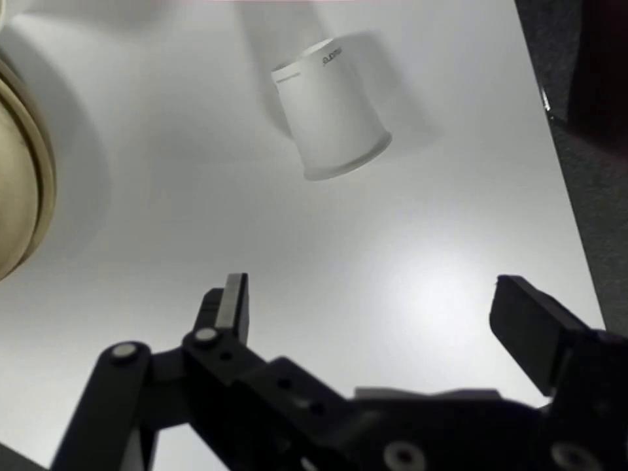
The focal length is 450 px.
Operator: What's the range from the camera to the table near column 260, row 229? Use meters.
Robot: about 0.449 m
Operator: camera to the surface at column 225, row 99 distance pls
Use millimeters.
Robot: about 372 mm
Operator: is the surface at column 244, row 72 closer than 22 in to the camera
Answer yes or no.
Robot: yes
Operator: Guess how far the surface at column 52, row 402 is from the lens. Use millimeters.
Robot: about 539 mm
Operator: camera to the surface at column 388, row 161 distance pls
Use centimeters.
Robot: about 43.1 cm
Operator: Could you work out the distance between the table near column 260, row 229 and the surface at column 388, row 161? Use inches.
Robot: about 5.6 in
